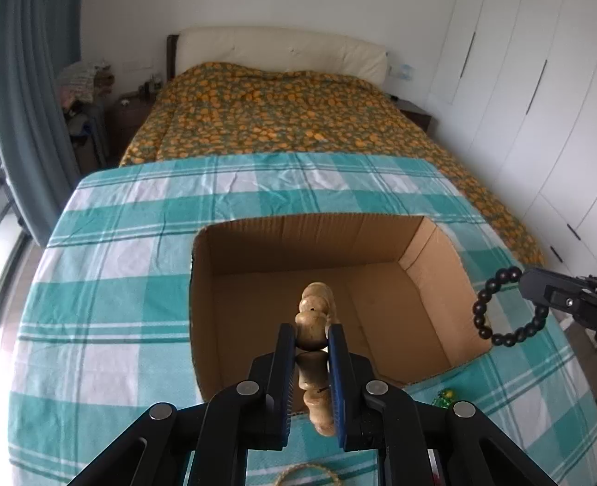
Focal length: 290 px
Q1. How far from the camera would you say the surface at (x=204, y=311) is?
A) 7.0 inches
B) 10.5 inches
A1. B

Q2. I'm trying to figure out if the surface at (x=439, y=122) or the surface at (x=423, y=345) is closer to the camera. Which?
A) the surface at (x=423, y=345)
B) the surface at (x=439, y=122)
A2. A

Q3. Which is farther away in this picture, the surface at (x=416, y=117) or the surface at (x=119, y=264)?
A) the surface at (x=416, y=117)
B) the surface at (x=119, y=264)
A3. A

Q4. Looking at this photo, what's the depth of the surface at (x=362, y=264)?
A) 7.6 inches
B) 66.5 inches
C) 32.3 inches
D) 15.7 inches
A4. D

